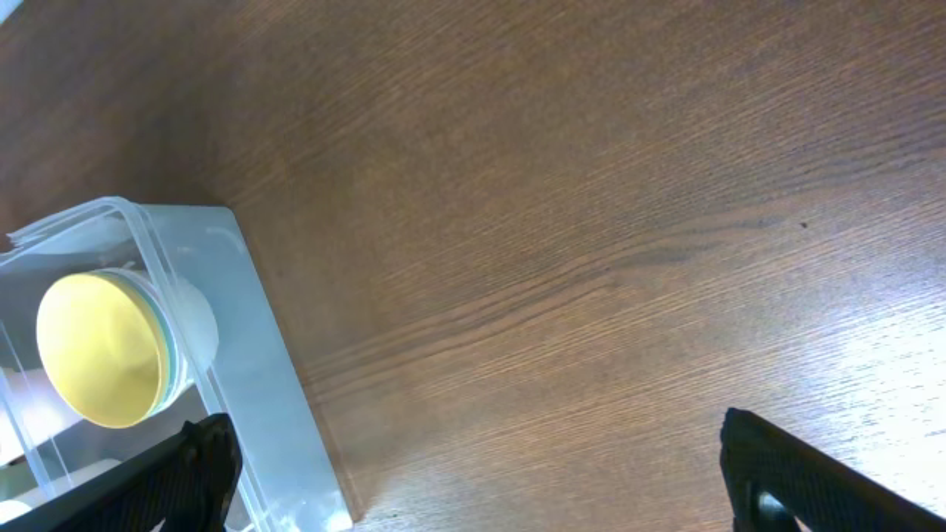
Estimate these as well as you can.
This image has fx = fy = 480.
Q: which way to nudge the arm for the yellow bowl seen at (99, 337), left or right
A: left
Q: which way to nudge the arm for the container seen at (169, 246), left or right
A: left
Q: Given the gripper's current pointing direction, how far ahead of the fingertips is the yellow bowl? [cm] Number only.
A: 22.7
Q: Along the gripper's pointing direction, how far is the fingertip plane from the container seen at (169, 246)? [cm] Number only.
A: 21.2
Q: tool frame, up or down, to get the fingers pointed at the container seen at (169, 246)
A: down
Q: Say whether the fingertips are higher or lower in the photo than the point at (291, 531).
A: higher
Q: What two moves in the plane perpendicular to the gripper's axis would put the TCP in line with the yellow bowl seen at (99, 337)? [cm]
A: left by 27.9, down by 12.7
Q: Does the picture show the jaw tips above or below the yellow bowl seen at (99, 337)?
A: below
